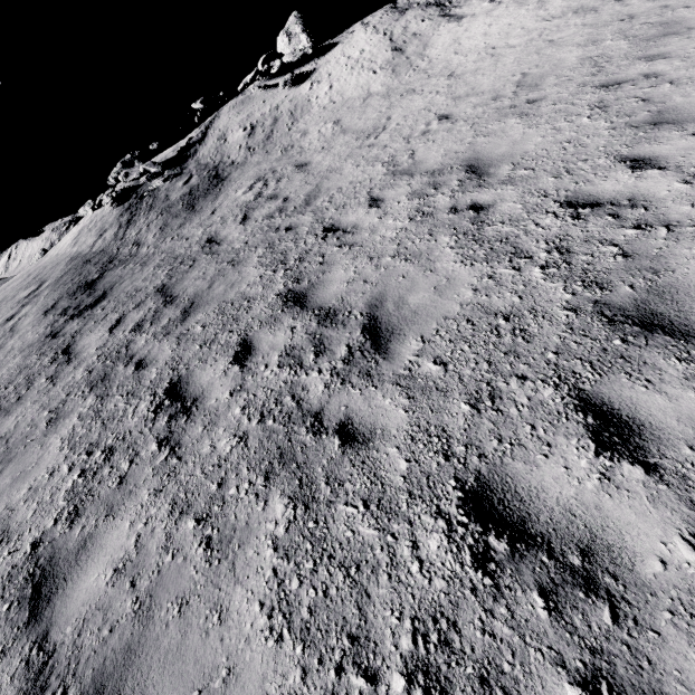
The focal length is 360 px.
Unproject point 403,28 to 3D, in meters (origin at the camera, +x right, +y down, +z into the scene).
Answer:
(2.62, -14.76, 16.37)

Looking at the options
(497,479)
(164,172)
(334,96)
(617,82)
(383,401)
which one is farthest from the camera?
(164,172)

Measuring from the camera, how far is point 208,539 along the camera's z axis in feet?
9.92

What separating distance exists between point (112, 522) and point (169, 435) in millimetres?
980

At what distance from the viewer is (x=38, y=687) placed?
2630 millimetres

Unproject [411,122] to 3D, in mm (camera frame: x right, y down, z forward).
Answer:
(1806, -6317, 9949)

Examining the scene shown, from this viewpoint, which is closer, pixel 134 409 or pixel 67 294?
pixel 134 409

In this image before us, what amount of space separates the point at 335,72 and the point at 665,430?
1955cm

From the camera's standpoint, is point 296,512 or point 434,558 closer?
point 434,558

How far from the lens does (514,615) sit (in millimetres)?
2008

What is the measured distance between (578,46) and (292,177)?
794 centimetres

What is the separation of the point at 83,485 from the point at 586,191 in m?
7.13

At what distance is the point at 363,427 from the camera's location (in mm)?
3292

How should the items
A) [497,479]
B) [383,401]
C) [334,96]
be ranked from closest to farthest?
[497,479] < [383,401] < [334,96]

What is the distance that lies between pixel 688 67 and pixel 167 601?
10.2 metres

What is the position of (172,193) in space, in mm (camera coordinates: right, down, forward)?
(-6771, -5963, 13847)

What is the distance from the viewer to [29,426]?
5.49m

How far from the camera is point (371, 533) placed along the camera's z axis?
2594 millimetres

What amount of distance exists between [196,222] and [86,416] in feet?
25.6

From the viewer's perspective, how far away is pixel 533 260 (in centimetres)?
412

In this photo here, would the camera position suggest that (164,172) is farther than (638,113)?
Yes

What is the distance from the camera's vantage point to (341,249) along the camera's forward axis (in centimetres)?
620

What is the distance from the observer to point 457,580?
2213 millimetres
